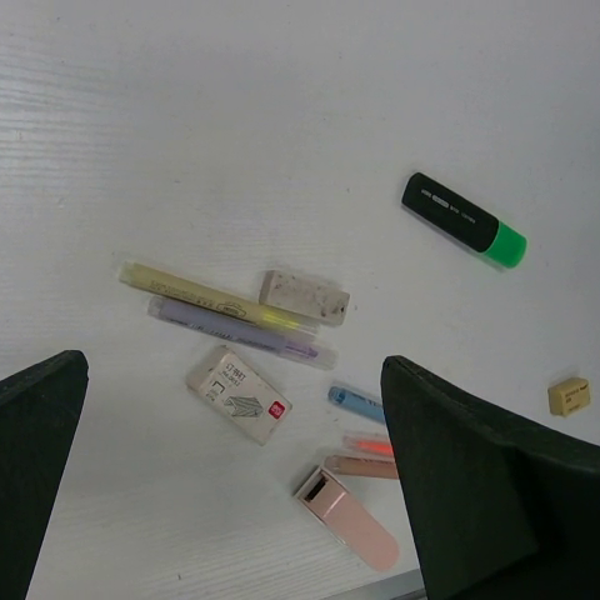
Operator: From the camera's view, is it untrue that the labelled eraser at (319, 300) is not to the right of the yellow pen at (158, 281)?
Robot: yes
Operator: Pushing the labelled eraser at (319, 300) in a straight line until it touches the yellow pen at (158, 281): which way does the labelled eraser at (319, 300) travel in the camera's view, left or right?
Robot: left
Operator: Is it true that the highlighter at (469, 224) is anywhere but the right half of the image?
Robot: no
